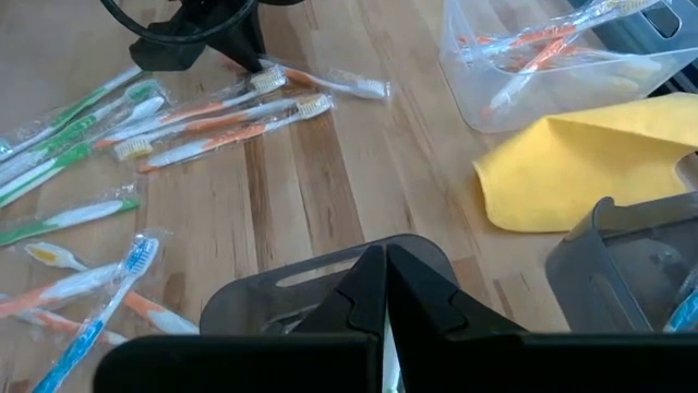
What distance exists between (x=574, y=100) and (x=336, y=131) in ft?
0.787

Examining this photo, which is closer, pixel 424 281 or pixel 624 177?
pixel 424 281

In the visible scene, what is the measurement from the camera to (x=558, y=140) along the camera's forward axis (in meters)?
0.303

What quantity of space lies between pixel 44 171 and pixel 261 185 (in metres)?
0.197

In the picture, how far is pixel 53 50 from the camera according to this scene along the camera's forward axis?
15.51 inches

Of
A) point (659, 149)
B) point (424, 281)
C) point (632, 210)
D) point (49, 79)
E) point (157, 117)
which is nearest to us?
point (424, 281)

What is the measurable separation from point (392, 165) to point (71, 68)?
367 millimetres

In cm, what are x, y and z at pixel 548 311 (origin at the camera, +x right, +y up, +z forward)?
(14.3, -8.5, 26.1)

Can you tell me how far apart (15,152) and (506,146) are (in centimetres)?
43.9

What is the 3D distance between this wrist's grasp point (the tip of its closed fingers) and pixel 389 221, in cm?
18.8

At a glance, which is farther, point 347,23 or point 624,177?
point 347,23

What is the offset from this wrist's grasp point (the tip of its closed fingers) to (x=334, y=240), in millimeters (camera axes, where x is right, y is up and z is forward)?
(-28, -17, 179)

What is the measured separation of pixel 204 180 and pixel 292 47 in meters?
0.185

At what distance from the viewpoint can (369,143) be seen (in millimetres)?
334

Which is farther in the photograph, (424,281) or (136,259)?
(136,259)

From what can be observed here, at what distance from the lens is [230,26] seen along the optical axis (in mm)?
297

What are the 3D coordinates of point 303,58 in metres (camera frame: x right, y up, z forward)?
(-0.057, 0.152, 0.387)

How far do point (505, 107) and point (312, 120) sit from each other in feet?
0.601

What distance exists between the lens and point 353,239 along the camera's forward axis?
0.947ft

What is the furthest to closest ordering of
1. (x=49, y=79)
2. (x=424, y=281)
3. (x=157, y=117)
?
(x=49, y=79) → (x=157, y=117) → (x=424, y=281)

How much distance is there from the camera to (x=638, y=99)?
34.0 cm

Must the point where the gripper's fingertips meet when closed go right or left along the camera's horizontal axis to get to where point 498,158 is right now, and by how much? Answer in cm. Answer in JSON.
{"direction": "right", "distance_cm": 10.4}

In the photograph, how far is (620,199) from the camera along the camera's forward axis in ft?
0.988

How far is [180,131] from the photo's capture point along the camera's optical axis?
339 millimetres

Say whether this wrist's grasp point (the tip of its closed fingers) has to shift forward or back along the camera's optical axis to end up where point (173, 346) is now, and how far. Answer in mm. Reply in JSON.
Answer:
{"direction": "back", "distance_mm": 75}

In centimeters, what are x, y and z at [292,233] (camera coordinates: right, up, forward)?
(-5.2, -3.0, 29.2)

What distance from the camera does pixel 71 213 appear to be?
296mm
